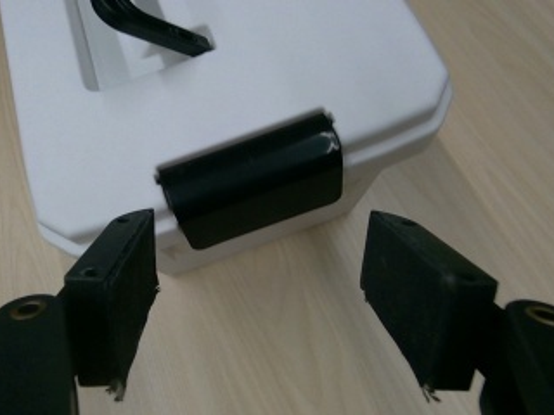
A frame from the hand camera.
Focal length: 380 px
Seen from the camera, the black latch at pixel column 267, row 178 lies at a depth of 13.9 centimeters.
Edge to edge, the black latch at pixel column 267, row 178 spans 3.5 centimeters.
From one end to the other, the black latch at pixel column 267, row 178 is roughly 6.5 centimeters.
